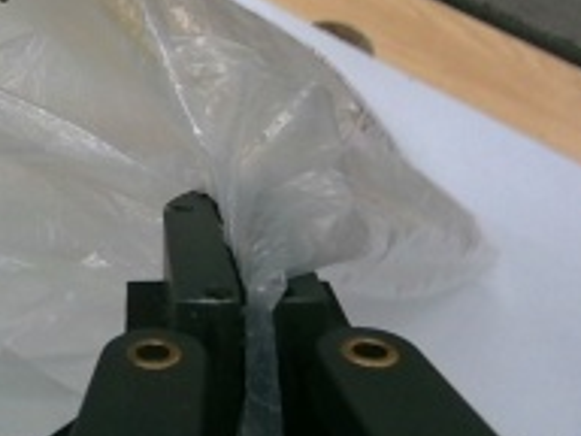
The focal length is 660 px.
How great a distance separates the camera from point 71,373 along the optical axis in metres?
0.217

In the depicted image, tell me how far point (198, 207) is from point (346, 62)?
0.949ft

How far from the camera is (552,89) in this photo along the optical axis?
0.441 meters

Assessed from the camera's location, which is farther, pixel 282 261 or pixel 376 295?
pixel 376 295

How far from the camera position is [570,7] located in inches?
57.37

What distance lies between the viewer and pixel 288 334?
81 mm

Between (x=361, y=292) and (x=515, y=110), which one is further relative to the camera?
(x=515, y=110)

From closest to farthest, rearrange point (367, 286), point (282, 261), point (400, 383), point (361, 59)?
point (400, 383)
point (282, 261)
point (367, 286)
point (361, 59)

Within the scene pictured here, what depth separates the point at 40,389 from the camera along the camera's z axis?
216 millimetres

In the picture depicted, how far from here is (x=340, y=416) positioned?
0.217ft

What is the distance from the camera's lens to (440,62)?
17.06 inches

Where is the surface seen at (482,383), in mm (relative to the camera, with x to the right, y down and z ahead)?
(78, 69, 302)

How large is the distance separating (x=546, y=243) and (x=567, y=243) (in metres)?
0.011

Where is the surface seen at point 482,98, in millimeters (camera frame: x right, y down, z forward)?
(112, -72, 424)

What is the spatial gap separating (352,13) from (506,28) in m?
1.047

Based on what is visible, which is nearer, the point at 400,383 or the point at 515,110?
the point at 400,383

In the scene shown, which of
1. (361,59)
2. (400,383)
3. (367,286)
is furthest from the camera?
(361,59)

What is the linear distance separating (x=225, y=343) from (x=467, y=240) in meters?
0.260

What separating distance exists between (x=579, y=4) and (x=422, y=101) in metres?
1.259

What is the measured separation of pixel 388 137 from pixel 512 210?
6.9 cm

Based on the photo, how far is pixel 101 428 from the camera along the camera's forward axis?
0.058 m

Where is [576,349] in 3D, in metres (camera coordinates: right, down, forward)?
(0.122, 0.057, 0.321)

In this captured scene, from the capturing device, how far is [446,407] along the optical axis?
0.066 m
